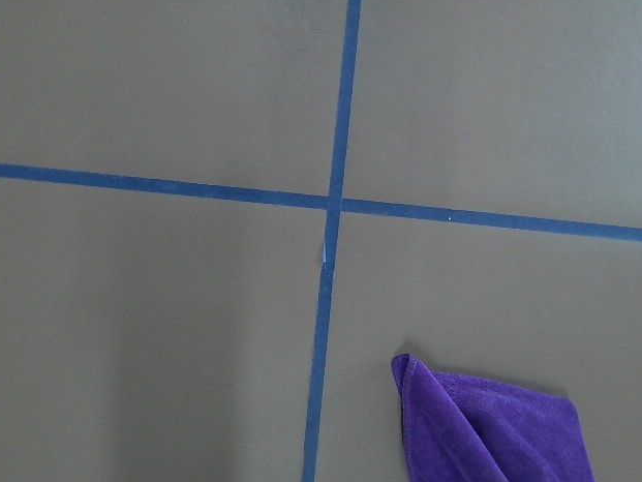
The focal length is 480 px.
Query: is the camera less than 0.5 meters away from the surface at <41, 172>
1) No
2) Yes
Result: 2
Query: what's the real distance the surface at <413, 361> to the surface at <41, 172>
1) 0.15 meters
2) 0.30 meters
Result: 2
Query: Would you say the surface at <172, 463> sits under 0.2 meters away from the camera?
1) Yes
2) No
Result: 2
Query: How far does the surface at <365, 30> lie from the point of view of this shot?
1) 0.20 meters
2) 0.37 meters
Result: 2
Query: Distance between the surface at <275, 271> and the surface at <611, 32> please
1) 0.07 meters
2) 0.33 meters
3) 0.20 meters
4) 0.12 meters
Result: 2
